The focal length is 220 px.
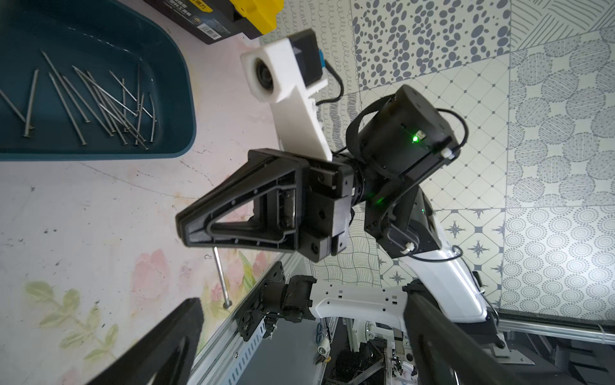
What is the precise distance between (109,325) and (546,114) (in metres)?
0.893

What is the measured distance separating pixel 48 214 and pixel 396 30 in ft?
2.420

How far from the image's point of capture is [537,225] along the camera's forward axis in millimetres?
560

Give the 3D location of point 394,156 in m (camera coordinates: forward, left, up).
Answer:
(0.187, -0.079, 0.026)

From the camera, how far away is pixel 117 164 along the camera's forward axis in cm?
28.8

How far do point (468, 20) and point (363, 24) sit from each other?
24.4cm

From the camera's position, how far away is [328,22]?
24.41 inches

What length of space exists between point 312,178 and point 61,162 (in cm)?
28.7

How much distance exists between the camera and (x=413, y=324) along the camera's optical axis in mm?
93

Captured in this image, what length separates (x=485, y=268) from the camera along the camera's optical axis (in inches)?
25.08

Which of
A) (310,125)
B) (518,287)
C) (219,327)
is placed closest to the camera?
(310,125)

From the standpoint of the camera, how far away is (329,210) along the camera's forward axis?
0.152 meters

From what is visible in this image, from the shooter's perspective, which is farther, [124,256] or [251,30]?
[251,30]

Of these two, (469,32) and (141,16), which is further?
(469,32)

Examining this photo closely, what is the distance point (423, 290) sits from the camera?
1.213 ft

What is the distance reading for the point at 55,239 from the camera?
0.760 feet

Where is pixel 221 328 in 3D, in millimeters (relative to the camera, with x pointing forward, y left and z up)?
(432, 163, -263)

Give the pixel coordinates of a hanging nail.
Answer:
(221, 276)
